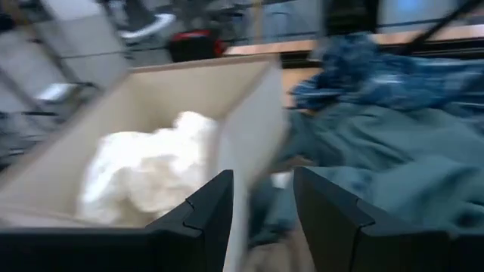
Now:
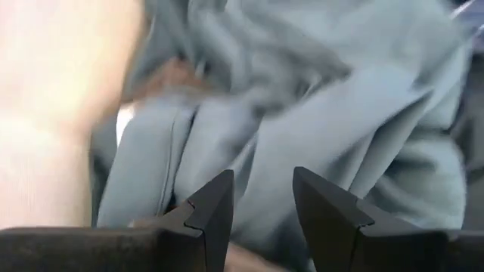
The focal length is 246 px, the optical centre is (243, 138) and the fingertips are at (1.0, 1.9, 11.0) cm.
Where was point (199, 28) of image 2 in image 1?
[320, 139]
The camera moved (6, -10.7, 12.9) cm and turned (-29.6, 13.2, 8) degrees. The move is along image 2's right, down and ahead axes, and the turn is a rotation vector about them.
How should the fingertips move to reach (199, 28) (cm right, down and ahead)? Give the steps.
Match in image 1: (320, 139)
Lens distortion: small
Without the rotation = (320, 139) rotated by (29.6, -13.2, -8) degrees = (257, -6)
Shift in x = 257 − 199 = 58 px
Pixels from centre = 257 − 243 = 14 px
Depth = (focal length × move right − pixels from centre × move ahead) / shift = (246 × 6 − 14 × 12.9) / 58 = (1476 − 180.6) / 58 = 1295.4 / 58 = 22.3 cm
Right of the camera = (x − centre x) × depth / focal length = (199 − 243) × 22.3 / 246 = -4.0 cm
Down from the camera = (y − centre y) × depth / focal length = (28 − 138) × 22.3 / 246 = -10.0 cm
Offset = (right, down, depth) − fingertips = (-4.0, -10.0, 22.3) − (1.0, 1.9, 11.0) = (-5.0, -11.9, 11.3) cm
Is that point where the fingertips would close? no
